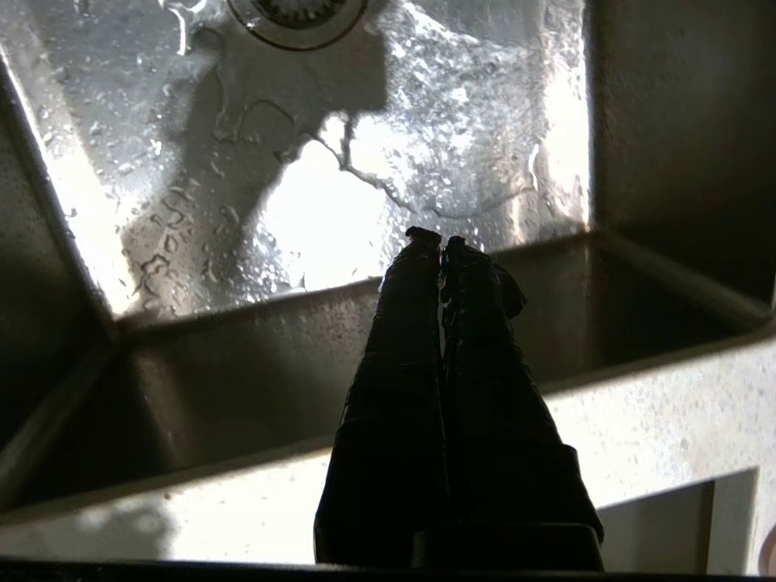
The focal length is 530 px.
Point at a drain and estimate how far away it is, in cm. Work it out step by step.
Pixel: (299, 25)
Edges: (242, 25), (354, 25)
Apparent size = 354 - 242 = 112 px
True size ≈ 8.6 cm
Distance = focal length · true size / apparent size = 530 · 8.6 / 112 = 40.7 cm
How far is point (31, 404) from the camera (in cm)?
37.4
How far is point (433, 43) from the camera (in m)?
0.430
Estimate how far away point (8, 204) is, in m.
0.395
